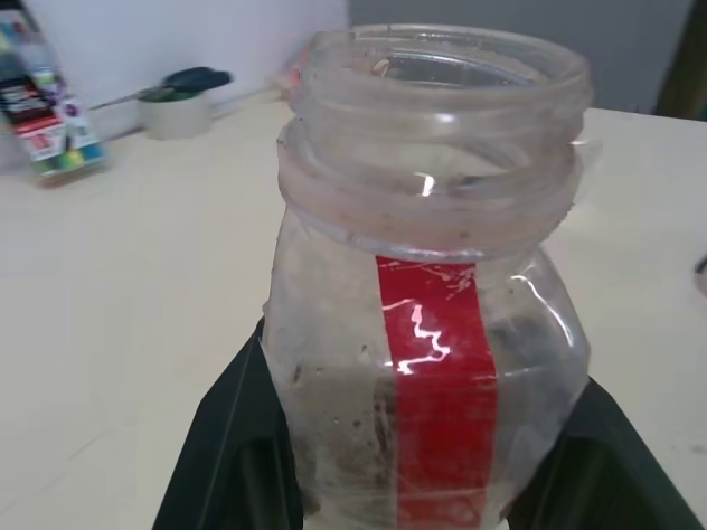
Give me the range from the camera to pixel <305, 463>. Roughly is fine.
65 millimetres.
Which of pixel <82, 138> and pixel <554, 476> is at the front, depth-wise?
Pixel <554, 476>.
Give the depth of pixel <59, 128> relative to the camera. Roughly is fine.
437 millimetres.
